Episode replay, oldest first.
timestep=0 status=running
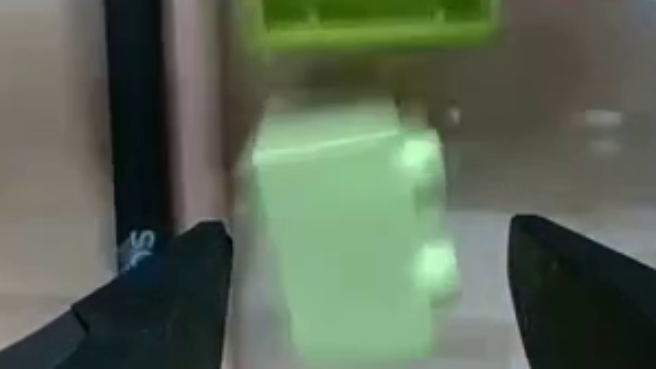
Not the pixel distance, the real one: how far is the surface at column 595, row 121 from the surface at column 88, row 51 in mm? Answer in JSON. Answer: {"value_mm": 89}
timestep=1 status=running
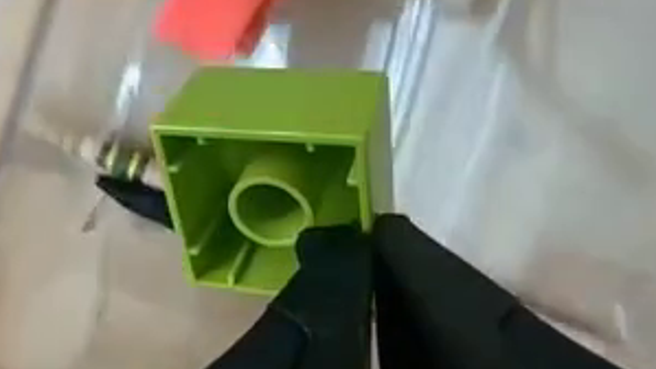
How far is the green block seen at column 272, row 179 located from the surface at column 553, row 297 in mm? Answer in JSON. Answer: {"value_mm": 164}
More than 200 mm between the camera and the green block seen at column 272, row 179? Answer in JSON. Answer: {"value": false}
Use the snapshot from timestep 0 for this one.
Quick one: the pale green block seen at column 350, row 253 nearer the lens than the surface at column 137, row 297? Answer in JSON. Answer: {"value": false}
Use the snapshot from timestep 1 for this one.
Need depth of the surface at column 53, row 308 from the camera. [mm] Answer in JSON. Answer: {"value_mm": 239}
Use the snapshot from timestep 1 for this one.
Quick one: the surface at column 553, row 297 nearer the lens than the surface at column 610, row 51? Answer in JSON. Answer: {"value": false}
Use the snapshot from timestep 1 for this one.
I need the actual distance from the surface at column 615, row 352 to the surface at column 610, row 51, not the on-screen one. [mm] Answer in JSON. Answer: {"value_mm": 106}
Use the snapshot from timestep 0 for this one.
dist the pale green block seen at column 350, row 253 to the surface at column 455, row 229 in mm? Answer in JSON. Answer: {"value_mm": 33}
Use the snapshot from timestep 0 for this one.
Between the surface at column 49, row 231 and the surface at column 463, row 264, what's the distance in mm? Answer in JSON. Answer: {"value_mm": 77}
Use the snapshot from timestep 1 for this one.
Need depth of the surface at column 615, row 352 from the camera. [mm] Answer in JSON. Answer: {"value_mm": 247}
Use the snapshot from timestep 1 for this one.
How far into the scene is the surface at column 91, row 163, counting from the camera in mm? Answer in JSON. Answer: {"value_mm": 216}
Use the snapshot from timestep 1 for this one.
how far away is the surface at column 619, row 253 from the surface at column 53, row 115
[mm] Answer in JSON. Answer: {"value_mm": 182}
